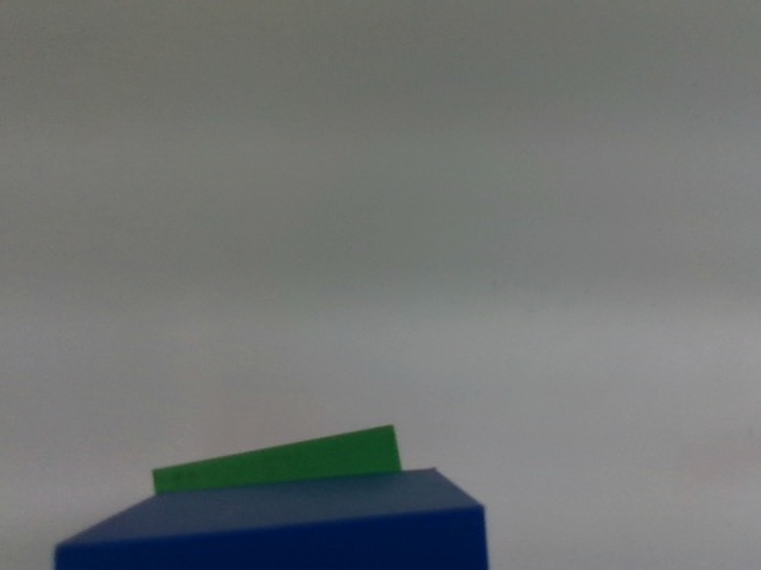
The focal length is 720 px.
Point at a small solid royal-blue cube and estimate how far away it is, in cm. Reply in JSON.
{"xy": [393, 521], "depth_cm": 15.8}
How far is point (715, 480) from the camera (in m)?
0.236
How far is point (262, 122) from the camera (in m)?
0.248
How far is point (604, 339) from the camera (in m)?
0.241
